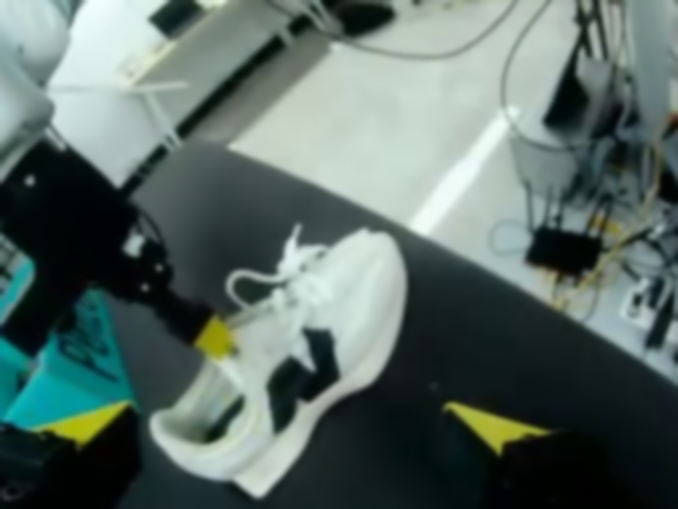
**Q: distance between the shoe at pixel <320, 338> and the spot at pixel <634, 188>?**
approximately 108.9 cm

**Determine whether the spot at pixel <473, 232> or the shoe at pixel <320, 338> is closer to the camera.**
the shoe at pixel <320, 338>

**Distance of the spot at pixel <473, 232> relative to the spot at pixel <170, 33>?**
approximately 241.7 cm

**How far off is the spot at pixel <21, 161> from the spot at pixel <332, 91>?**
approximately 243.6 cm

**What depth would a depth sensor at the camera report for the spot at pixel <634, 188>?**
approximately 97.8 cm

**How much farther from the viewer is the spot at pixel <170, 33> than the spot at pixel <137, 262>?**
approximately 224.9 cm

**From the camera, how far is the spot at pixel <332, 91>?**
approximately 242.9 cm

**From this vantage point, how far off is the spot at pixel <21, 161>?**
approximately 18.1 cm

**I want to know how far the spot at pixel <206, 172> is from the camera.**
approximately 81.6 cm

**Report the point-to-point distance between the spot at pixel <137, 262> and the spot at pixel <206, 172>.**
approximately 63.6 cm

